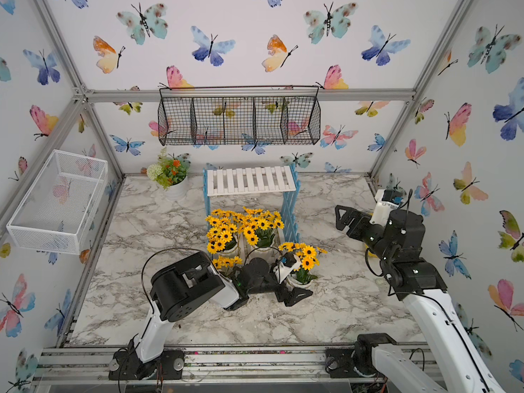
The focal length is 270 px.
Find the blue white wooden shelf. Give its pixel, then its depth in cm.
(240, 180), 83.5 cm
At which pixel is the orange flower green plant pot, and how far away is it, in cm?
(168, 172), 104.2 cm
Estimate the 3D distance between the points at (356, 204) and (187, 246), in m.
0.721
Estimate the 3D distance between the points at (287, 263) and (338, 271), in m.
0.300
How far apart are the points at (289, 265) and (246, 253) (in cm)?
24.3
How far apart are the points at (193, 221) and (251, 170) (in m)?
0.357
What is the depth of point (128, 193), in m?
1.170
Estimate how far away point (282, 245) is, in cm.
79.9
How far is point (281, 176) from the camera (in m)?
0.845
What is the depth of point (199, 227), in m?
1.053
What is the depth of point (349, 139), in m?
1.137
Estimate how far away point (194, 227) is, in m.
1.053
